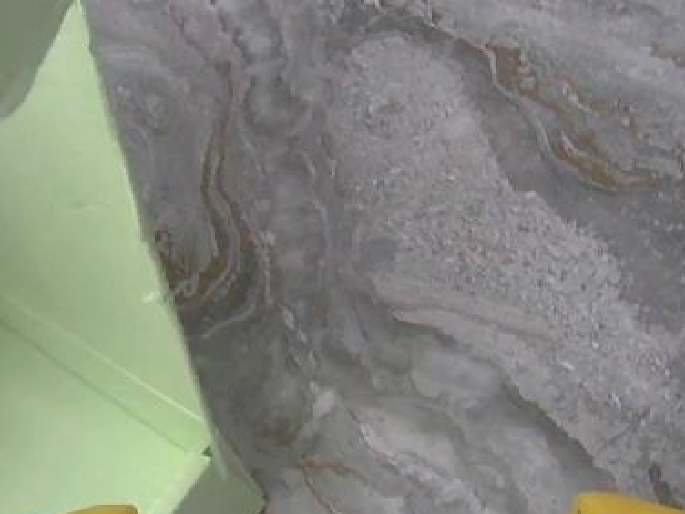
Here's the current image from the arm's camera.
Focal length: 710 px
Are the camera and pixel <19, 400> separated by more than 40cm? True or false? False
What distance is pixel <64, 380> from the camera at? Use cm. Roughly 23.3cm
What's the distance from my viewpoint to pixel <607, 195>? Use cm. Roughly 21.3cm
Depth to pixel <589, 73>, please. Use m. Roughly 0.241m
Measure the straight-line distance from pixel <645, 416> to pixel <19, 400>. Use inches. Roughly 7.5in
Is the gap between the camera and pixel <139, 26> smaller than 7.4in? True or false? False
